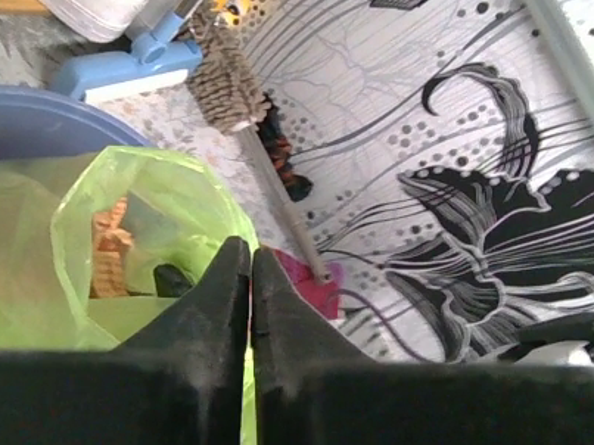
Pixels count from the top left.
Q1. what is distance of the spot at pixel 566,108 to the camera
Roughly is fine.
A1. 0.74 metres

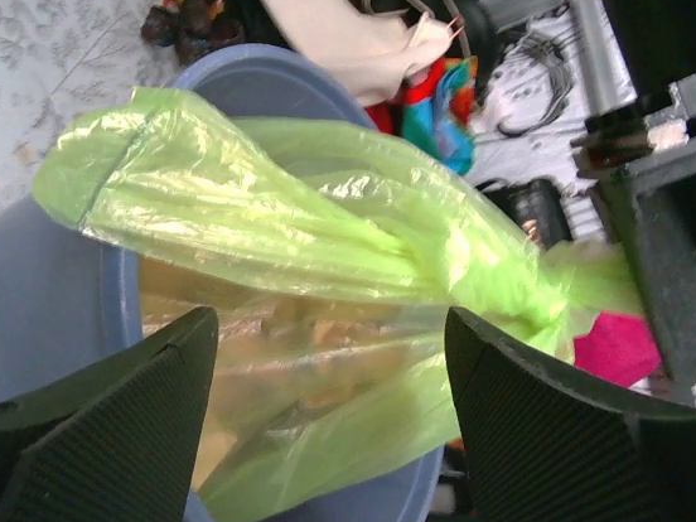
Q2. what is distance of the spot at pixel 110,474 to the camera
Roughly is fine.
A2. 0.08 metres

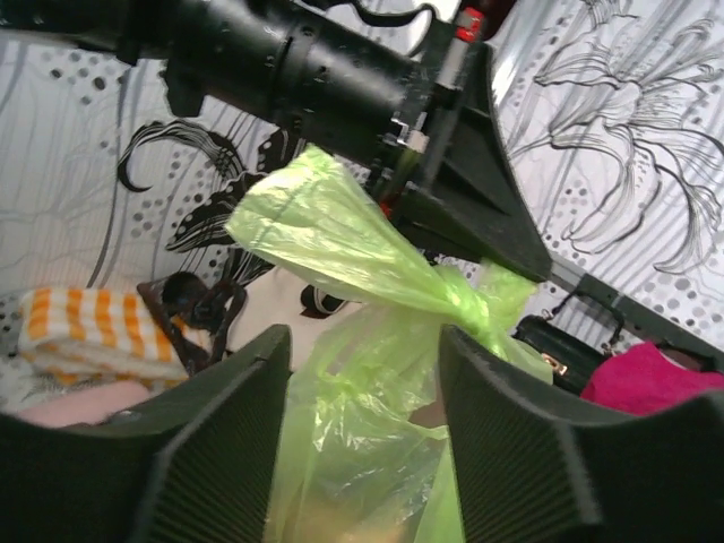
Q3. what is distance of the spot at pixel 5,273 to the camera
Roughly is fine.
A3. 0.62 metres

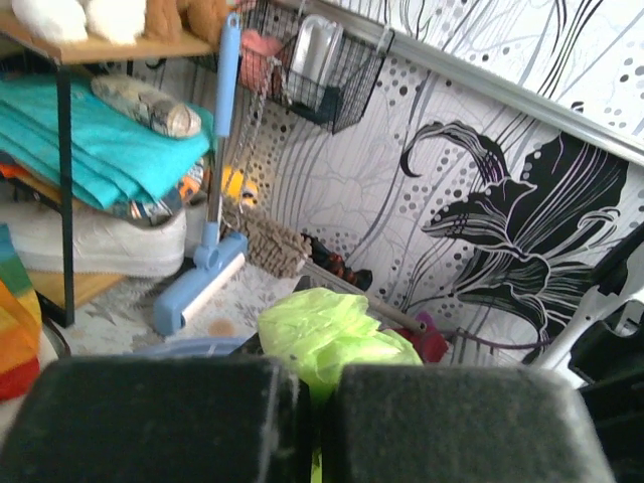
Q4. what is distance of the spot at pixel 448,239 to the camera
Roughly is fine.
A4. 0.77 metres

